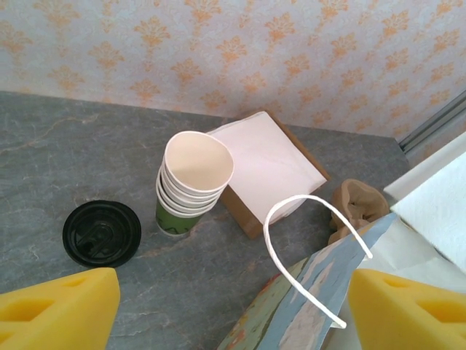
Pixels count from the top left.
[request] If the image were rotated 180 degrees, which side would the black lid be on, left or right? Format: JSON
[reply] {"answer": "right"}
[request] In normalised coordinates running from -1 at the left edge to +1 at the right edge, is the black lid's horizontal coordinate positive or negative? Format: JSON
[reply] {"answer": "negative"}
